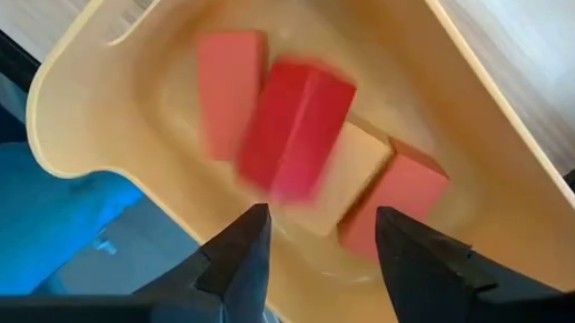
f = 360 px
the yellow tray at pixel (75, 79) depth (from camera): 13.6 cm
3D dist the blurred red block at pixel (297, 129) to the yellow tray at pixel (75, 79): 8.7 cm
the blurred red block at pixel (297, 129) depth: 14.8 cm
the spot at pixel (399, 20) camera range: 13.8 cm
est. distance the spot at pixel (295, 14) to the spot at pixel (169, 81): 7.5 cm
